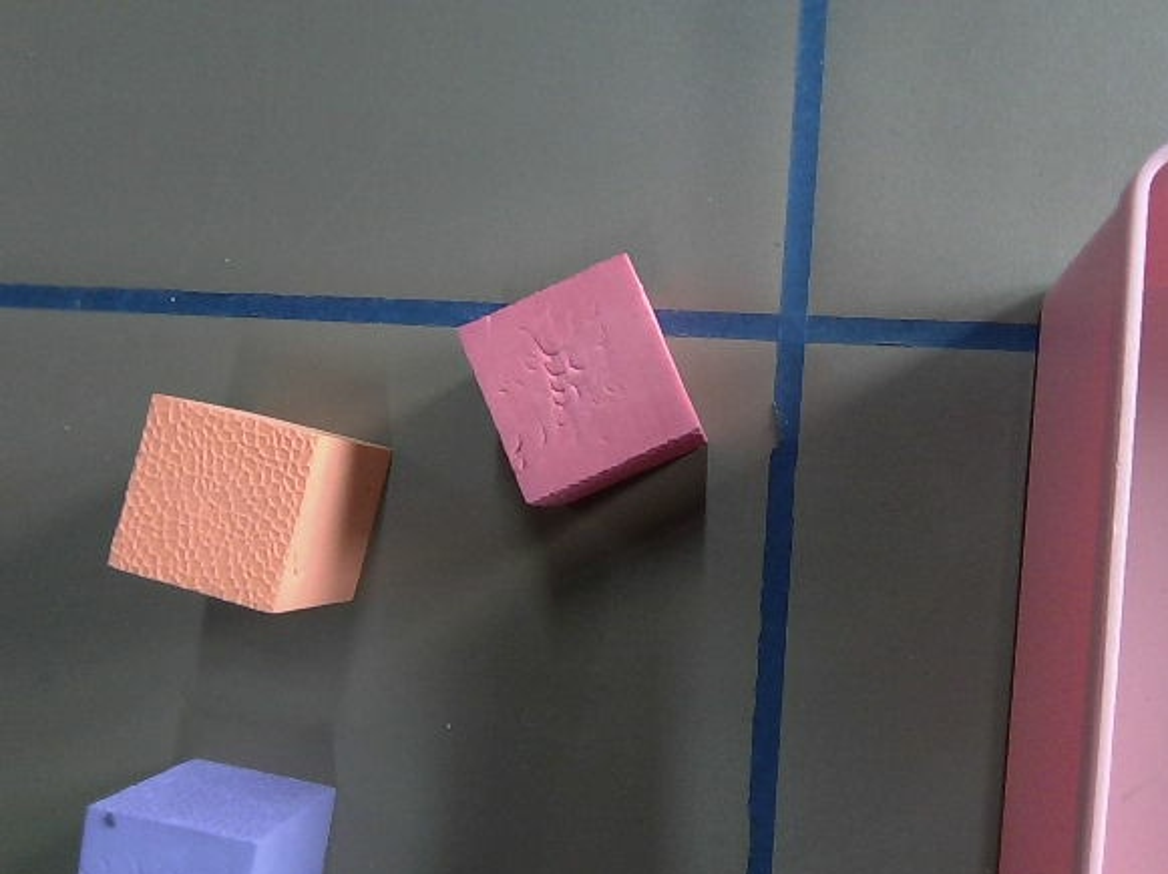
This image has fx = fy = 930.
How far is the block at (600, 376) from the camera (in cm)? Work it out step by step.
Real size ≈ 5.9 cm
Opposite edges: (493, 421), (666, 349)
Apparent size = √((666 − 493)² + (421 − 349)²) = 187 px
Depth = focal length × real size / apparent size = 930 × 5.9 / 187 = 29.3 cm
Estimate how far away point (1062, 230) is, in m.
0.335
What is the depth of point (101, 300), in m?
0.376
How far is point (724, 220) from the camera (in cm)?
34.9
